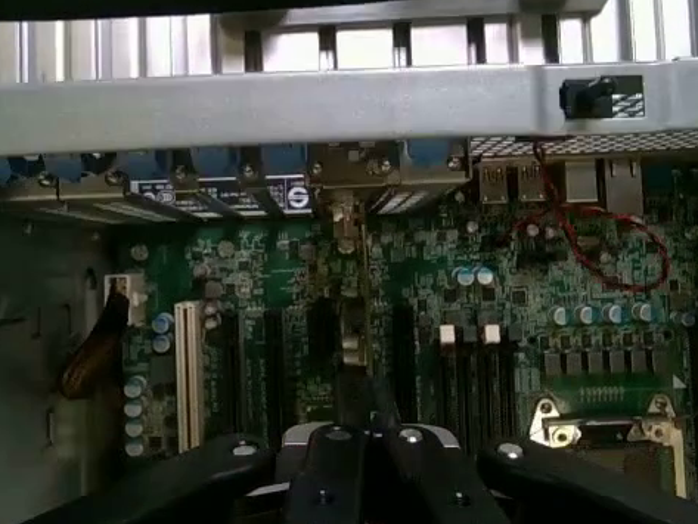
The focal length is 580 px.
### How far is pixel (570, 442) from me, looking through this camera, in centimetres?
It's 28.4 centimetres away.

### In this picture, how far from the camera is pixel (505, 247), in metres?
It's about 0.286 metres away.

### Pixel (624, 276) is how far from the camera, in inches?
Estimated at 11.4 inches.

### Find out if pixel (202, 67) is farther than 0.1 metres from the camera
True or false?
true

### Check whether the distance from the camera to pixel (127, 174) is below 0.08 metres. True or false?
false

